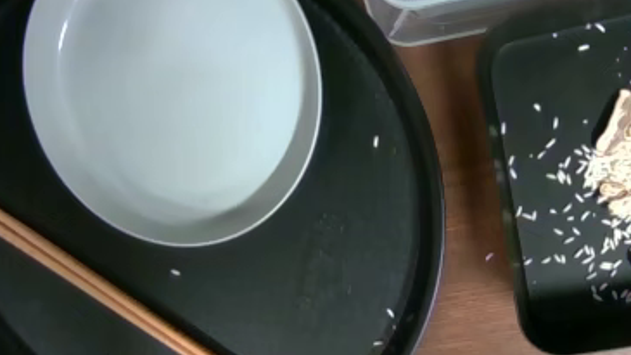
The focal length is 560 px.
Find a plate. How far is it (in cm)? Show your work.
Location: (173, 80)
Opposite edges: (25, 90), (320, 90)
Span in the image = 320 - 25 = 295 px
Actual span ~ 18.5 cm
Distance = focal length * actual span / span in the image = 560 * 18.5 / 295 = 35.1 cm
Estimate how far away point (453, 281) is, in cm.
36.1
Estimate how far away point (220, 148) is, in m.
0.355
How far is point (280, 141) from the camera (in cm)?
35.0
